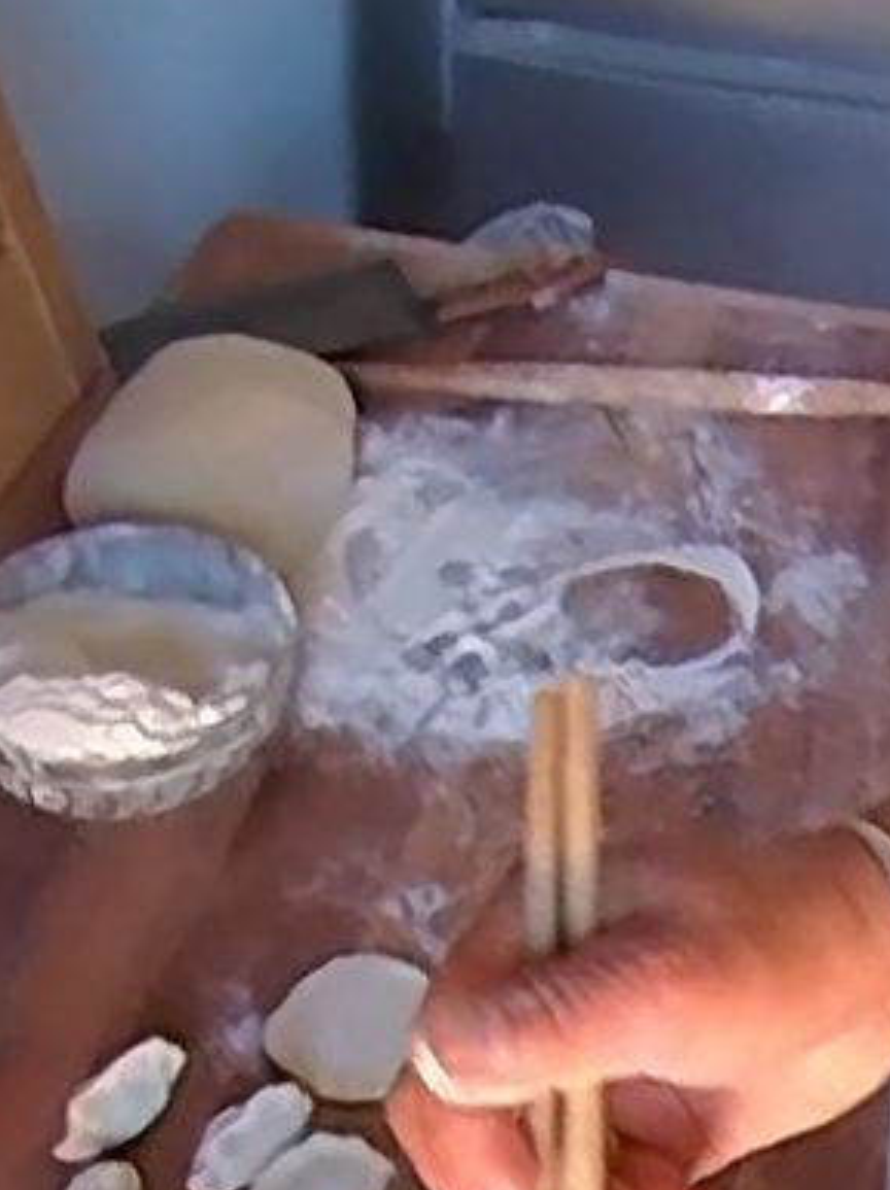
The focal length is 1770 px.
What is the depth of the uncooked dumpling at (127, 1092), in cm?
64.0
